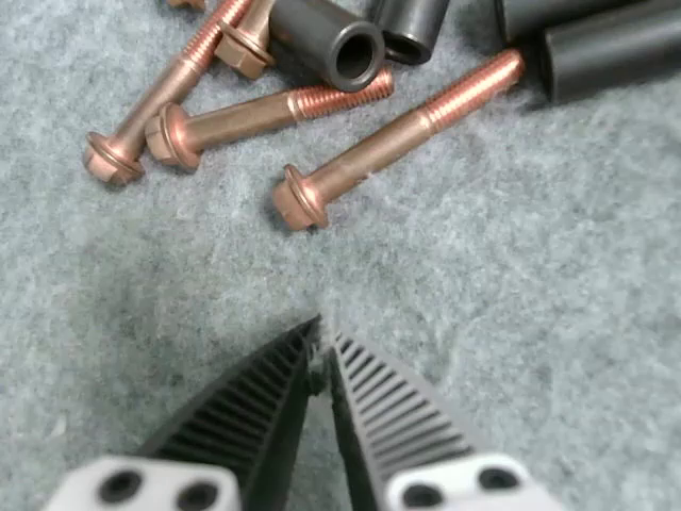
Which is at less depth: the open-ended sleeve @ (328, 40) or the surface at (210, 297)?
the open-ended sleeve @ (328, 40)
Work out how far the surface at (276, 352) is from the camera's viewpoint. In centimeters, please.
11.2 centimeters
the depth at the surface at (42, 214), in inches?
6.3 inches
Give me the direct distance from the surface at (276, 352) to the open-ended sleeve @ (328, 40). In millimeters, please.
75 millimeters
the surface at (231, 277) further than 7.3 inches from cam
no
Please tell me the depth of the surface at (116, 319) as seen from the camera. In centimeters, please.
15.2 centimeters
